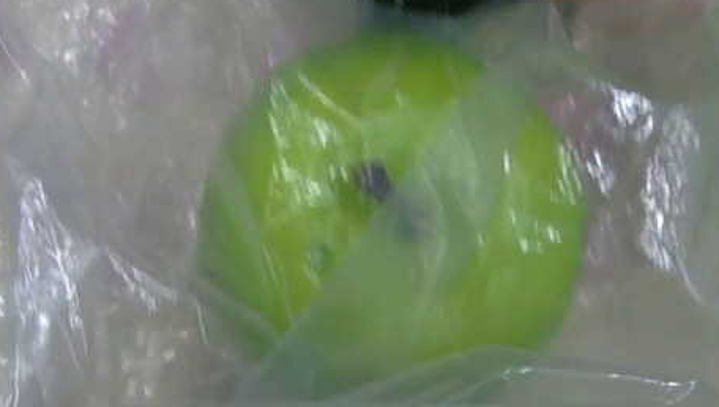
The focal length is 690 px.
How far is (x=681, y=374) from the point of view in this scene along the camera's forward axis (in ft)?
0.645

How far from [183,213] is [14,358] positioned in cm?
5.3

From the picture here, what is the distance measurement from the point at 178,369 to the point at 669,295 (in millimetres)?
141

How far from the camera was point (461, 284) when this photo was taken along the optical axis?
5.29 inches

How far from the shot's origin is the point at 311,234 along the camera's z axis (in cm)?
13.5

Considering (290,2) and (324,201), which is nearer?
(324,201)

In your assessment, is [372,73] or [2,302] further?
[2,302]

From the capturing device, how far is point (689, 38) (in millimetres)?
209

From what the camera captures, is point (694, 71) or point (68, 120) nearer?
point (68, 120)

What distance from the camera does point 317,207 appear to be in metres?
0.135

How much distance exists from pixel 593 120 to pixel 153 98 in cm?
12.1

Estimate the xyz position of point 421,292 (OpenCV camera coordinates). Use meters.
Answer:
(0.012, 0.018, 0.134)

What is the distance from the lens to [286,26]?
18.4 centimetres

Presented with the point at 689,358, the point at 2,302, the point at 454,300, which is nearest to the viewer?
the point at 454,300

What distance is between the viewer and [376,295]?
0.438ft

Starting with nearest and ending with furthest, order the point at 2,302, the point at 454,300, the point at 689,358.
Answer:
1. the point at 454,300
2. the point at 2,302
3. the point at 689,358

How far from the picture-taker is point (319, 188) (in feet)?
0.444

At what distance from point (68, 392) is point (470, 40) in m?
0.124

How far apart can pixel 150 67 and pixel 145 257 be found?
48 mm

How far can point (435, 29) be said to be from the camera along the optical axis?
145 millimetres

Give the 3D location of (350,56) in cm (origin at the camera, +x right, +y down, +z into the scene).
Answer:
(-0.2, -3.0, 14.3)

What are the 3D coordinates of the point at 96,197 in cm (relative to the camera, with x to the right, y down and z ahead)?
(-6.5, -0.1, 17.2)

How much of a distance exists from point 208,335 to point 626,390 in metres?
0.120
